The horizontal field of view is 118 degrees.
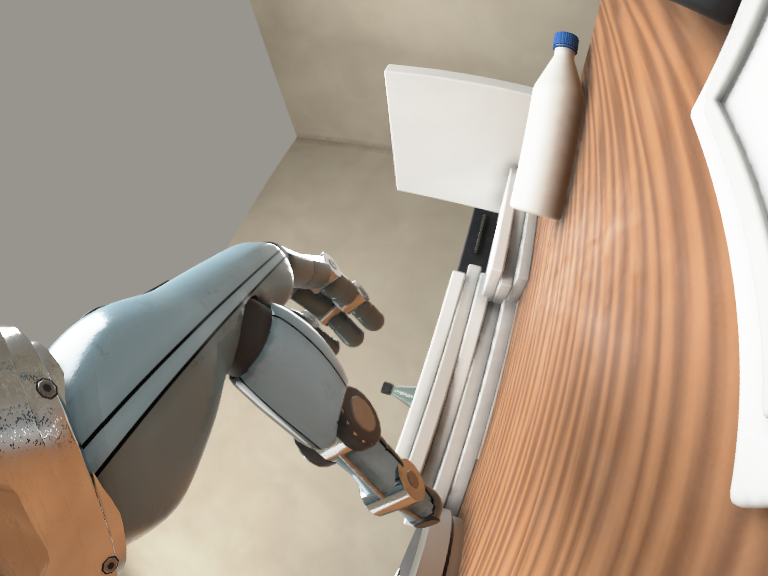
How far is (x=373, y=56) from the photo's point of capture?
6.751 feet

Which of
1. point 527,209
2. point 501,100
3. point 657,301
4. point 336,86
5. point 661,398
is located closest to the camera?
point 661,398

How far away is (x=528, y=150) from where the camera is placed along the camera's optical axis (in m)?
0.390

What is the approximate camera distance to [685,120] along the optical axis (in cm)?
12.4

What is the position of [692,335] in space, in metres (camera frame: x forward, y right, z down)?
(0.103, 0.113, 0.017)

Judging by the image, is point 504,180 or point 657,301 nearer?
point 657,301

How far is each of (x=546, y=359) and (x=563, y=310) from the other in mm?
49

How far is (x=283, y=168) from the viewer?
2838 millimetres

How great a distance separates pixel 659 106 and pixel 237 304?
23.4cm

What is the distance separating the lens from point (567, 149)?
0.370 metres

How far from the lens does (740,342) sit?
0.205ft

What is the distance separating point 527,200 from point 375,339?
1.797 m

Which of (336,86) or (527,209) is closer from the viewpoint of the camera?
(527,209)

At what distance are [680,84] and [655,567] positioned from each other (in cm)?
21.1

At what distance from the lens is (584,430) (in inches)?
7.10

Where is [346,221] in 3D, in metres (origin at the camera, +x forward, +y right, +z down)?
(2.529, -0.258, -0.458)

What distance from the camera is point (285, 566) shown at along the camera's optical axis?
5.213ft

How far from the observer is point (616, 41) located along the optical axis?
23.9 centimetres

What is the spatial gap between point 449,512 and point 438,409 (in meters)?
0.170

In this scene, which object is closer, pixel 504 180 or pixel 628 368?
pixel 628 368

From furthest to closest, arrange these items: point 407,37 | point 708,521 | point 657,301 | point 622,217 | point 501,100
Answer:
point 407,37, point 501,100, point 622,217, point 657,301, point 708,521

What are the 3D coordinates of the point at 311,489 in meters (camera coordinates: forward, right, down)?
(1.785, -0.392, 1.089)
